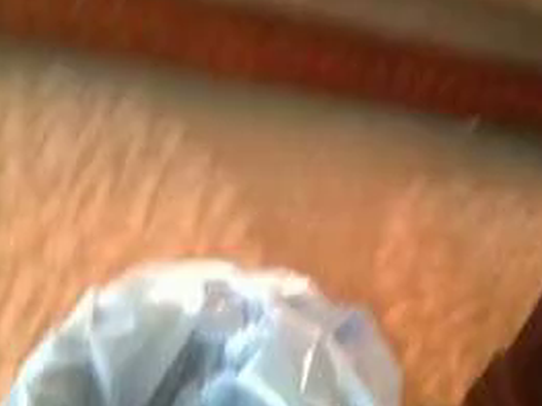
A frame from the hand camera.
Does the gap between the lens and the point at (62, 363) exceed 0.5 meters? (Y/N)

N.

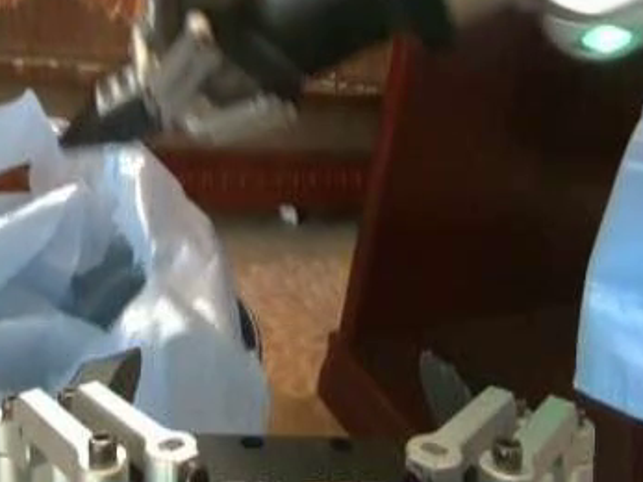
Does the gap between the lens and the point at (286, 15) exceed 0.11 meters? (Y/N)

Y.

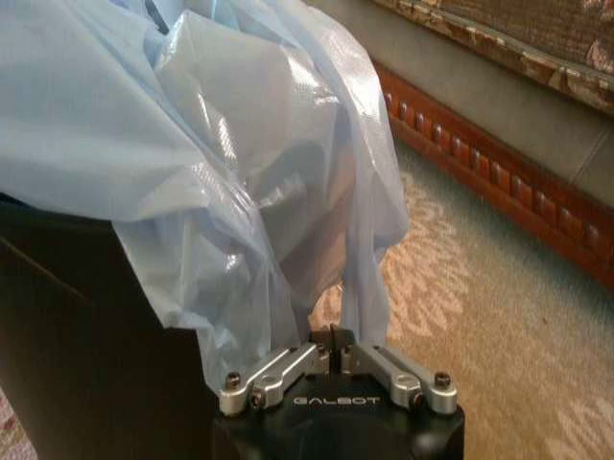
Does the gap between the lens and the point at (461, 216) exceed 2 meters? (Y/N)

N.

